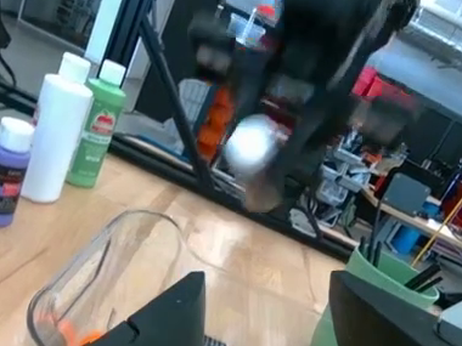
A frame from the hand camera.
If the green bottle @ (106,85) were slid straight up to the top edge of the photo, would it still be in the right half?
no
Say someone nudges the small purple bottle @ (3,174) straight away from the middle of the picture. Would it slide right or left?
left
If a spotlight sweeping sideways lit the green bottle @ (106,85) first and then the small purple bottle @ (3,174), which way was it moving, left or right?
left
